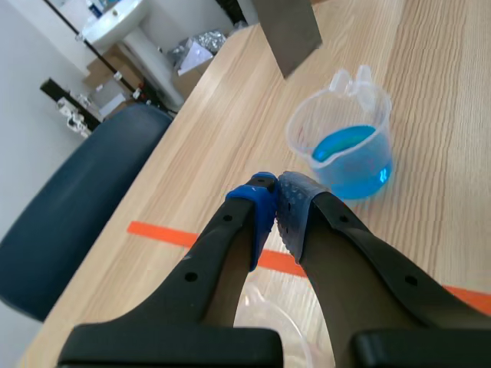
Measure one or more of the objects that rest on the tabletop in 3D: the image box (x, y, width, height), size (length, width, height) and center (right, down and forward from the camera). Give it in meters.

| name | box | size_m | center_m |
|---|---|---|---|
| clear plastic measuring cup | [286, 65, 107, 134] | [0.099, 0.095, 0.088] | [0.104, -0.038, 0.294] |

